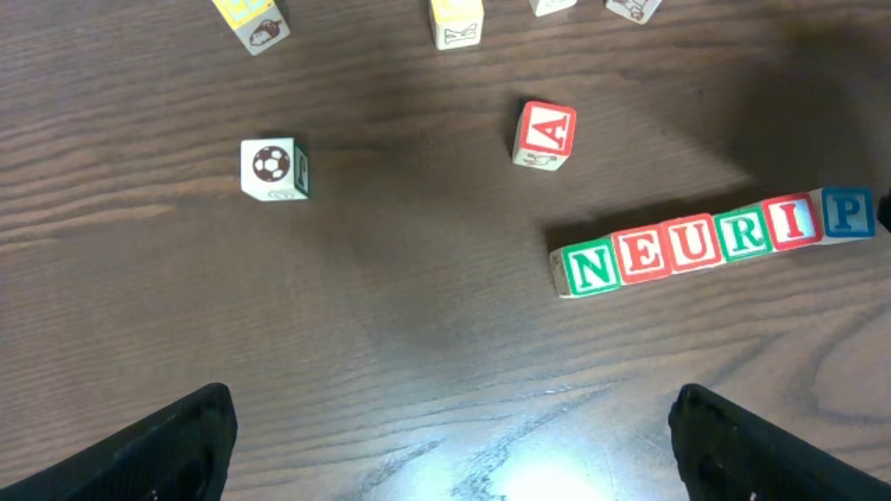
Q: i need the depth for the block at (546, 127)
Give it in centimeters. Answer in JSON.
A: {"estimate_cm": 26.0}
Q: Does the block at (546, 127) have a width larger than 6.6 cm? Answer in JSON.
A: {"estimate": false}
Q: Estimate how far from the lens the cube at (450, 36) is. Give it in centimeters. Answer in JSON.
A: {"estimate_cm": 28.2}
